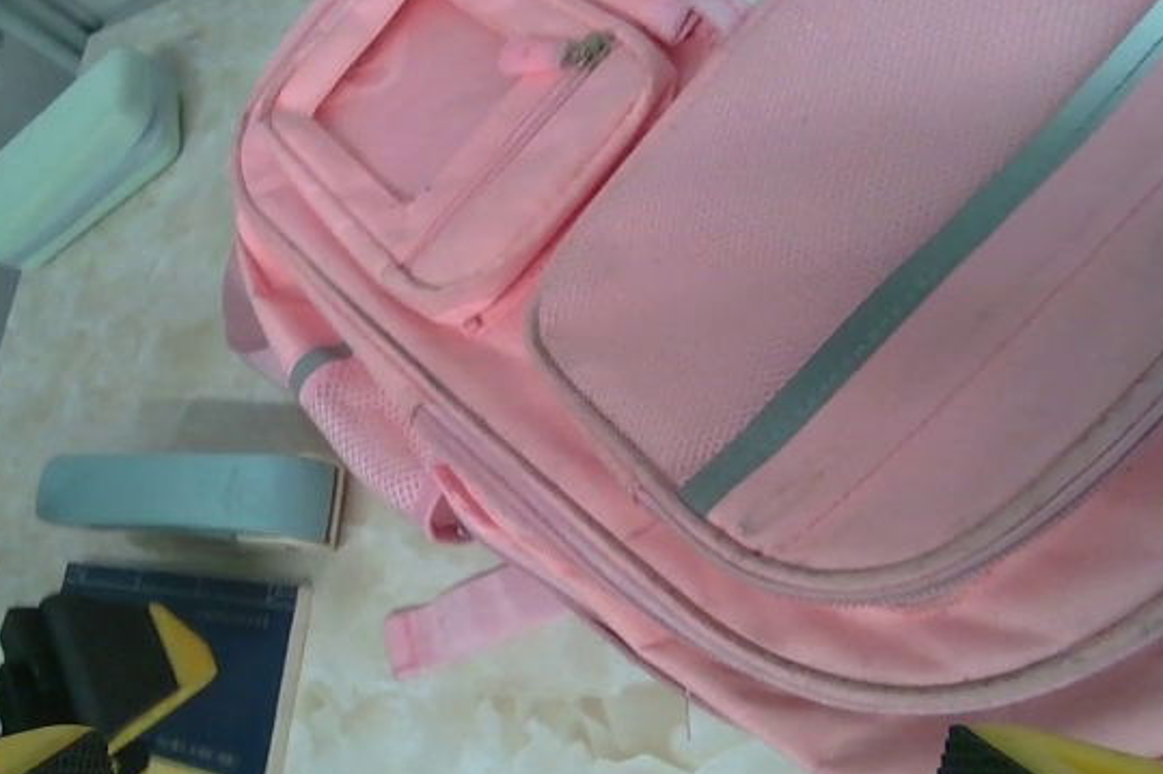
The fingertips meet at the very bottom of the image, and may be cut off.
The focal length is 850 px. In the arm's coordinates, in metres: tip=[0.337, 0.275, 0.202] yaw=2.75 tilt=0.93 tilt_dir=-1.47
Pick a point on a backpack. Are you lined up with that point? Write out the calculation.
Backpack: at (782, 311)
Going straight down, the gripper lands at: (820, 754)
Error right in the picture ≈ 0.008 m (measured parallel to the ground, though from here the point appears left of the landing spot)
Error up in the picture ≈ 0.103 m
Picture right, in the arm's axes = (cos(yaw), sin(yaw)) = (cos(2.75), sin(2.75)) = (-0.924, 0.382)
Picture up, in the arm's axes = (-sin(yaw), cos(yaw)) = (-0.382, -0.924)
Move = error right × picture right + error up × picture up = 0.008 × (-0.924, 0.382) + 0.103 × (-0.382, -0.924) = (-0.047, -0.092) m
New position = tip + move = (0.337, 0.275) + (-0.047, -0.092) = (0.290, 0.183) m
Distance to move = √((-0.047)² + (-0.092)²) = 0.103 m
Lined up (within 0.02 m)? 0.103 ≥ 0.02, so no
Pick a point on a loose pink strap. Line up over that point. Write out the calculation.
Loose pink strap: at (480, 613)
Going straight down, the gripper lands at: (820, 754)
Error right in the picture ≈ -0.138 m
Error up in the picture ≈ 0.051 m
Picture right, in the arm's axes = (cos(yaw), sin(yaw)) = (cos(2.75), sin(2.75)) = (-0.924, 0.382)
Picture up, in the arm's axes = (-sin(yaw), cos(yaw)) = (-0.382, -0.924)
Move = error right × picture right + error up × picture up = -0.138 × (-0.924, 0.382) + 0.051 × (-0.382, -0.924) = (0.108, -0.100) m
New position = tip + move = (0.337, 0.275) + (0.108, -0.100) = (0.445, 0.175) m
Distance to move = √(0.108² + (-0.100)²) = 0.147 m
Lined up before moving (within 0.02 m)? 0.147 ≥ 0.02, so no
